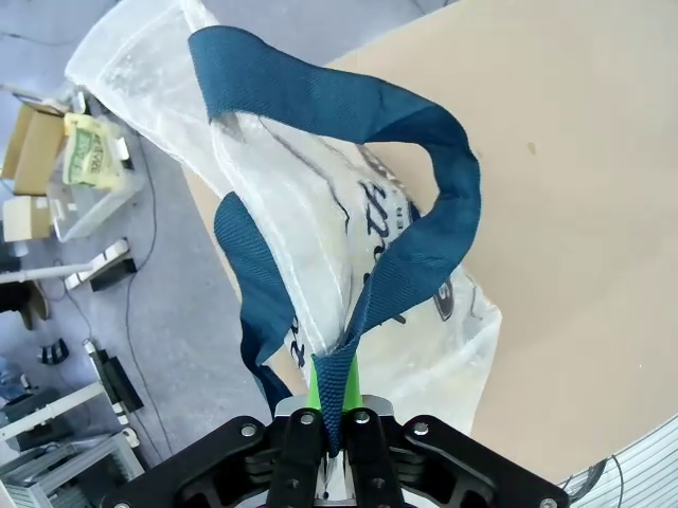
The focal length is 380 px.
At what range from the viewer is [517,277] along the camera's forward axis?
383 mm

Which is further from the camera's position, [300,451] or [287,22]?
[287,22]

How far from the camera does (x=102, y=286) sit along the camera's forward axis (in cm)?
152.3

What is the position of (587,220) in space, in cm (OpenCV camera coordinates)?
(26.3, -5.9, 35.9)

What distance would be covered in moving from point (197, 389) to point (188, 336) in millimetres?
236

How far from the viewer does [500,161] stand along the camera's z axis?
0.370 metres

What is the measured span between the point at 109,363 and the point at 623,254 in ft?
6.168

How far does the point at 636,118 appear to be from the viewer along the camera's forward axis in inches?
12.87

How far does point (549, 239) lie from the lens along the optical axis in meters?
0.370

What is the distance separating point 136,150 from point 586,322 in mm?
1685

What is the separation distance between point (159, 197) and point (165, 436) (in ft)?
3.583

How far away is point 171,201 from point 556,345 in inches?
56.56

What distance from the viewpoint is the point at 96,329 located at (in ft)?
5.172

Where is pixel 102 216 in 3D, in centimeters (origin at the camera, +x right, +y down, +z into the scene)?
(-110.8, -26.4, 148.1)

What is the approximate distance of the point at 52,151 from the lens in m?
1.427

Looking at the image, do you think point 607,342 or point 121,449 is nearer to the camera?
point 607,342

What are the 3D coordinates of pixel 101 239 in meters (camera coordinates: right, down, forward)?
(-1.134, -0.161, 1.515)

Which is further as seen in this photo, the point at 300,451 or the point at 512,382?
the point at 512,382

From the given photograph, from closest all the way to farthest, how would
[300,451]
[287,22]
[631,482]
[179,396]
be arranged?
[300,451], [631,482], [287,22], [179,396]

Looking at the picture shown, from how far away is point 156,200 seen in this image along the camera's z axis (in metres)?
1.421

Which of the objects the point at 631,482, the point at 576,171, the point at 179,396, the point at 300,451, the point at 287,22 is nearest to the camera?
the point at 300,451

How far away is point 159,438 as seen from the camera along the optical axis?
61.71 inches

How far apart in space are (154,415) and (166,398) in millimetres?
150
